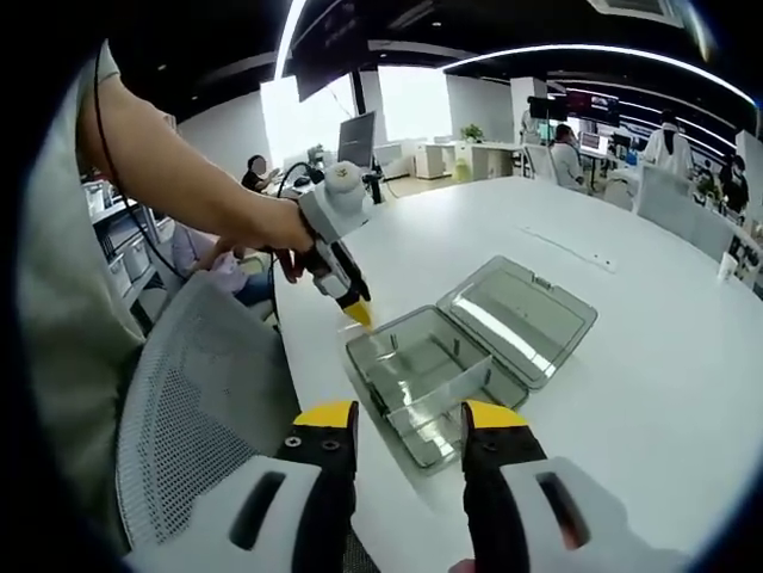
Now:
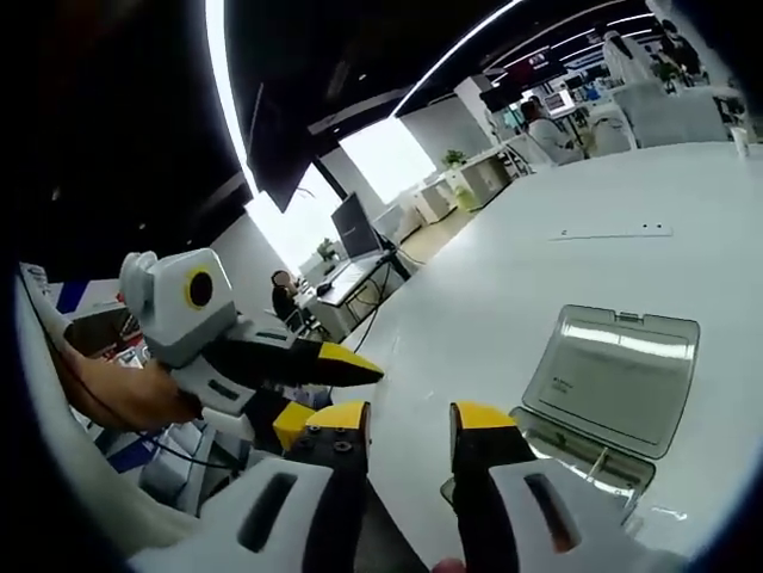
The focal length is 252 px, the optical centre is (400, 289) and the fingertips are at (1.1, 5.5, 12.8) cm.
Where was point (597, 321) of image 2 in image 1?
[517, 276]
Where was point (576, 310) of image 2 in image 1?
[505, 262]
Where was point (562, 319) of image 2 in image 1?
[490, 264]
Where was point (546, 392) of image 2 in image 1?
[457, 305]
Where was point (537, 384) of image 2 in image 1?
[451, 298]
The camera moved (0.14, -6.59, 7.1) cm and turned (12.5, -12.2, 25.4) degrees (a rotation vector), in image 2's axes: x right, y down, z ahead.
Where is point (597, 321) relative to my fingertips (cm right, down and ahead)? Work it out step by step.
Same point in image 1: (517, 276)
Lens distortion: too large to triangulate
Depth by eye ~ 19.5 cm
Right of the camera ~ 19.9 cm
Down from the camera ~ 3.2 cm
From the fingertips = (right, down, depth) - fingertips = (19.9, 3.2, 19.5) - (1.1, 5.5, 12.8) = (18.8, -2.3, 6.7) cm
Would closing now pinch that exact spot? no
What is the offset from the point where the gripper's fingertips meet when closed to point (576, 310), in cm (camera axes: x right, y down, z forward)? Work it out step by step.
Same point in image 1: (505, 262)
Lens distortion: too large to triangulate
Depth by eye ~ 22.1 cm
Right of the camera ~ 18.8 cm
Down from the camera ~ 2.3 cm
From the fingertips = (right, down, depth) - fingertips = (18.8, 2.3, 22.1) - (1.1, 5.5, 12.8) = (17.7, -3.2, 9.3) cm
Would closing now pinch that exact spot? no
